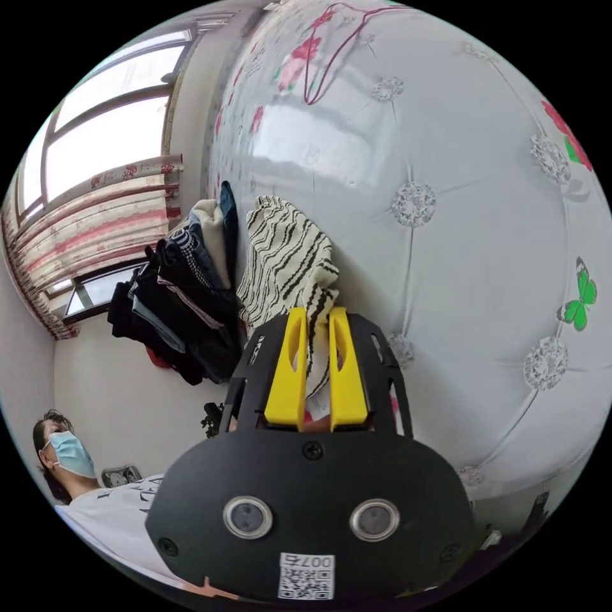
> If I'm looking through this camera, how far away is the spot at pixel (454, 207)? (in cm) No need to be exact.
8cm.
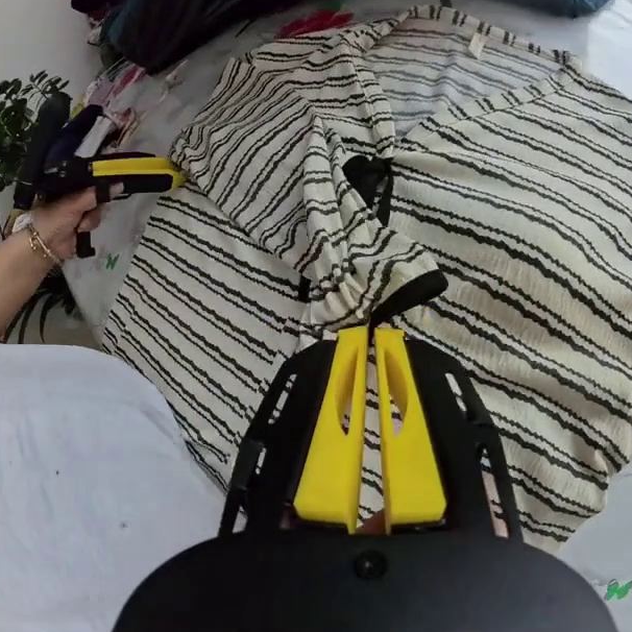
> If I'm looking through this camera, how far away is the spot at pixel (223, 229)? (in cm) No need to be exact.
31cm.
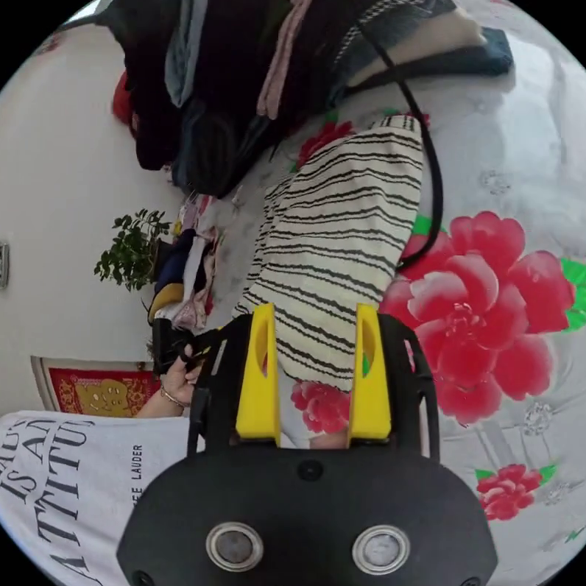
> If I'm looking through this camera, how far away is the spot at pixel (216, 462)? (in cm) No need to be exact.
4cm.
